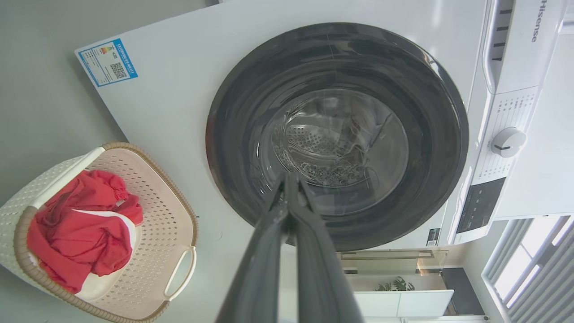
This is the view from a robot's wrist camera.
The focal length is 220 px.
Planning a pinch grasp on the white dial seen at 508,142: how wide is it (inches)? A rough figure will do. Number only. 2
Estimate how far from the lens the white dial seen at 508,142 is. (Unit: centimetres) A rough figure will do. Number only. 39
